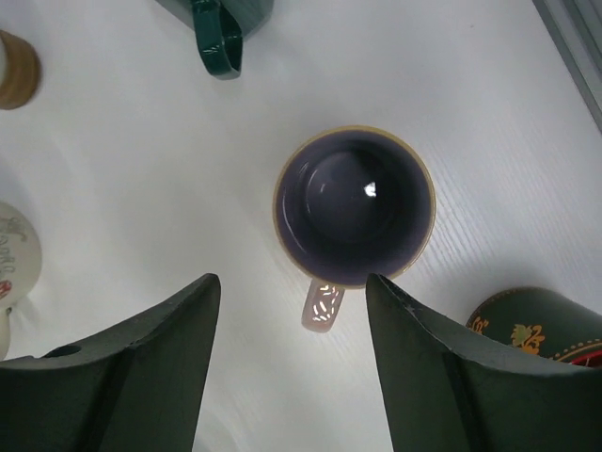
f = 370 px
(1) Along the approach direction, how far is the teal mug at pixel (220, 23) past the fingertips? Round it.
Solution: Approximately 0.14 m.
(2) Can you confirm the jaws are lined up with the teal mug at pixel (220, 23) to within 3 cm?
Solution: No.
